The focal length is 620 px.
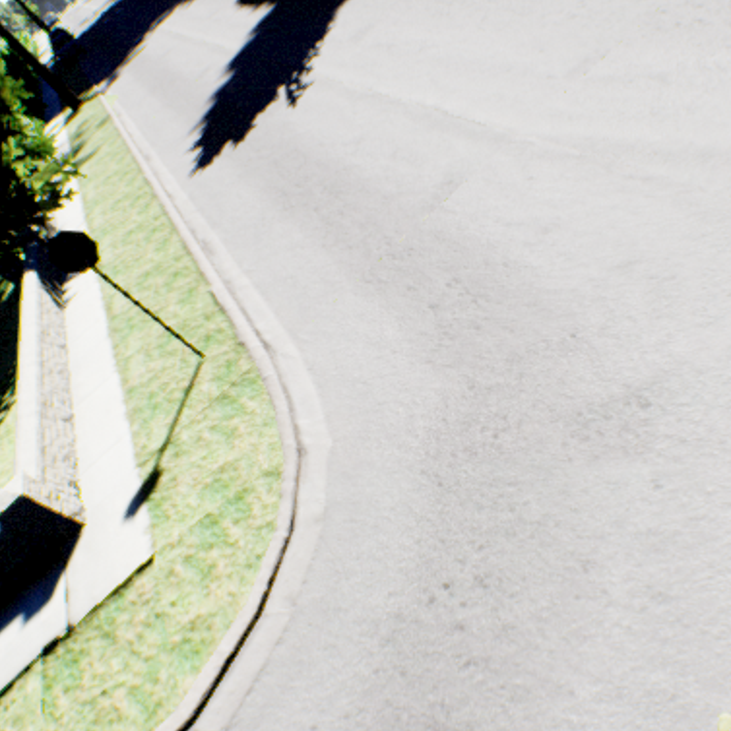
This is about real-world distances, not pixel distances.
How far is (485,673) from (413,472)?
1849 millimetres

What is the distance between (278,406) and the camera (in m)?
7.21

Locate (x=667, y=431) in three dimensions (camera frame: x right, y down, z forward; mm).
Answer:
(2250, 487, 4364)

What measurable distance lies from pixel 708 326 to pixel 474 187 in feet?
13.1

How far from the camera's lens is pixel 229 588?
5.92 meters

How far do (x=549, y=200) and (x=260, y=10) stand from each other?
1978cm

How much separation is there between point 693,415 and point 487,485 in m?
1.68

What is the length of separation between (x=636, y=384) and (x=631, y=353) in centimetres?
33

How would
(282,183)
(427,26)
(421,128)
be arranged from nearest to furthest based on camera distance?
1. (421,128)
2. (282,183)
3. (427,26)

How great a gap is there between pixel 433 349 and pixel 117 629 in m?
4.17

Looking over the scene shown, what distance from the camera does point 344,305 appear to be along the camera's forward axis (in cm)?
792

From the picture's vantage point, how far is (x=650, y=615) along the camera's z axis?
3.73 m

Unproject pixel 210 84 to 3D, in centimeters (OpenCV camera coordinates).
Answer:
(-460, -859, 1949)

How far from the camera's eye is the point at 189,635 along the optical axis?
587 cm

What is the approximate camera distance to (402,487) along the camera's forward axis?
218 inches

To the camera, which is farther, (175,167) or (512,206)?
(175,167)

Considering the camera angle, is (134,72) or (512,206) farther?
(134,72)

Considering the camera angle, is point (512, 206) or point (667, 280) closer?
point (667, 280)

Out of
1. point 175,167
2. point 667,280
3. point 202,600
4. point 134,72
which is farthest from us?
point 134,72

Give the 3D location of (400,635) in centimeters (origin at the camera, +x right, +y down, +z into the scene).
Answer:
(29, 202, 469)

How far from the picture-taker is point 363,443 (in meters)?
6.17

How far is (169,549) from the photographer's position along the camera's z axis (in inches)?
267

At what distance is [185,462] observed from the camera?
7.59m
